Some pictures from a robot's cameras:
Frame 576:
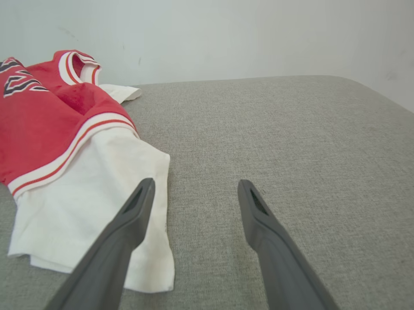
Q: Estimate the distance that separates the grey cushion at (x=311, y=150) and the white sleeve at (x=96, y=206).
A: Around 197 mm, point to point.
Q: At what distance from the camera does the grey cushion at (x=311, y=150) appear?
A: It's about 215 mm away.
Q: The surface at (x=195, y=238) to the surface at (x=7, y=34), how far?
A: Straight line: 690 mm.
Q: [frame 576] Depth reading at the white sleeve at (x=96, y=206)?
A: Somewhere near 140 mm.
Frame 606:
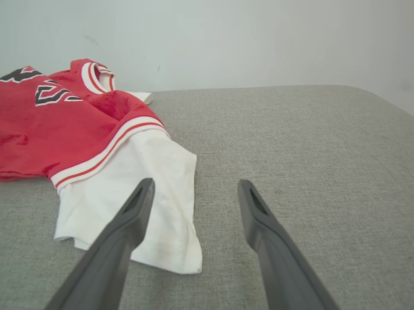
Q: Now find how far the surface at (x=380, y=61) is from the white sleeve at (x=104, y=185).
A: I get 761 mm.
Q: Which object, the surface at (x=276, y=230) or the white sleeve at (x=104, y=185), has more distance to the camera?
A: That would be the white sleeve at (x=104, y=185).
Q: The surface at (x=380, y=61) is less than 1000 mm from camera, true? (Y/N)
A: Y.
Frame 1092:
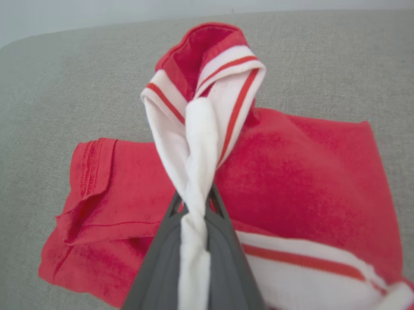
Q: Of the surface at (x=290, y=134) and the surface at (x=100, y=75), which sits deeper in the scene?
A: The surface at (x=100, y=75), it's more distant.
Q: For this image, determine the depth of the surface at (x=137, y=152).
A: Close to 182 mm.
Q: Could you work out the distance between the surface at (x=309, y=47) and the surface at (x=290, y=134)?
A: That's roughly 123 mm.
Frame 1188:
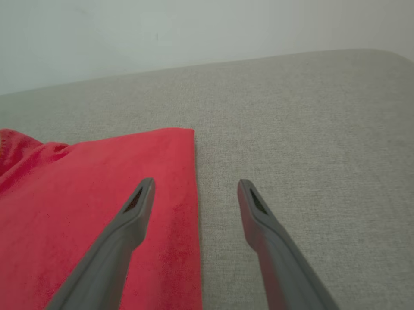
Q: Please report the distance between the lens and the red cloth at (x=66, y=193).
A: Close to 172 mm.
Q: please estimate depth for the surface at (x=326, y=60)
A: The camera is 337 mm from the surface at (x=326, y=60).
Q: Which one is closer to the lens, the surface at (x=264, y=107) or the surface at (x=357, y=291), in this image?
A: The surface at (x=357, y=291) is nearer.
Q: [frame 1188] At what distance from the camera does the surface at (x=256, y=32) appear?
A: The surface at (x=256, y=32) sits about 504 mm away.
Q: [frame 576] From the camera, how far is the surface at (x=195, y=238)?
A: About 144 mm.
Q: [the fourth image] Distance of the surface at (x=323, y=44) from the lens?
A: I'd say 519 mm.
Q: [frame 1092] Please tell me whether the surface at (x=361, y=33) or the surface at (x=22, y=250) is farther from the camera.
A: It's the surface at (x=361, y=33).
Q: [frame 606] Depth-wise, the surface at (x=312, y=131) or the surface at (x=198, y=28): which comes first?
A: That would be the surface at (x=312, y=131).
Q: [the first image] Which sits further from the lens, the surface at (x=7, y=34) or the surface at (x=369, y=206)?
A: The surface at (x=7, y=34), by depth.
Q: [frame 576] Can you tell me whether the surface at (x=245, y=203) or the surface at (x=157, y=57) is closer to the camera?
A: Looks like the surface at (x=245, y=203).
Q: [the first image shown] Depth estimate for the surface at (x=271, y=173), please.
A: Around 189 mm.
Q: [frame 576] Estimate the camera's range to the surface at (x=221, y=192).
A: 172 mm, roughly.
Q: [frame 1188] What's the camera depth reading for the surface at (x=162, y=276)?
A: The camera is 131 mm from the surface at (x=162, y=276).
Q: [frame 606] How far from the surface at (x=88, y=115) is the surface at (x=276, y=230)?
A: My estimate is 193 mm.
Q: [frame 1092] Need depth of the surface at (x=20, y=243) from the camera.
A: Estimated at 195 mm.
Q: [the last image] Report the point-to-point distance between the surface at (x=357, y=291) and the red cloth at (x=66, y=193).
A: I'd say 230 mm.
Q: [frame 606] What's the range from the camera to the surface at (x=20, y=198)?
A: Approximately 181 mm.
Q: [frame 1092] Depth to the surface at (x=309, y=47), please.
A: It's roughly 225 mm from the lens.
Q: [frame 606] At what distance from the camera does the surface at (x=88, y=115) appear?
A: It's 197 mm away.
